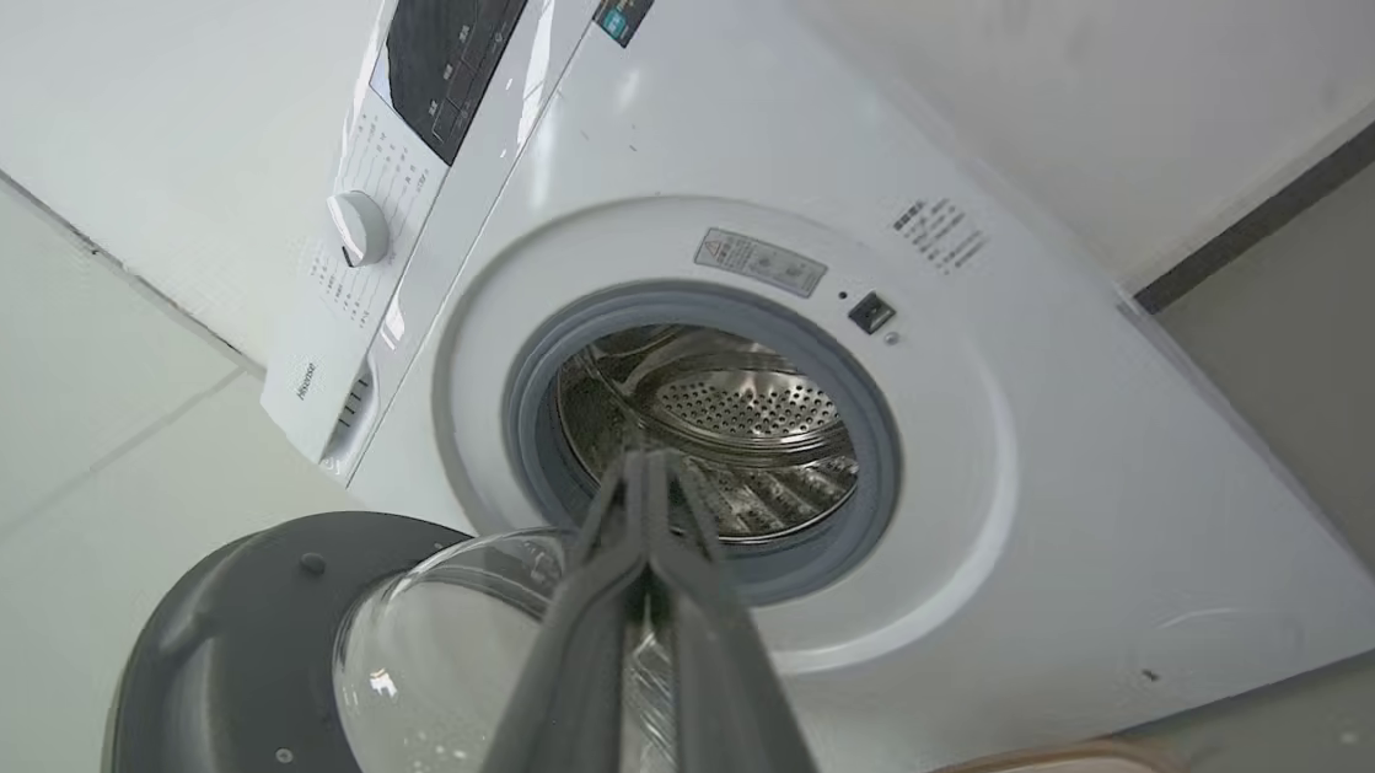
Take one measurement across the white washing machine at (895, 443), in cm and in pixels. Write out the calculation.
Real size ~ 83.6 cm
Endpoints: (351, 108), (1278, 679)
Apparent size = sqrt((1278 - 351)**2 + (679 - 108)**2) = 1089 px
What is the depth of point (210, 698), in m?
0.262
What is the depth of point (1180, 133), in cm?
73.1
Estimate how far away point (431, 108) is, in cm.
40.1
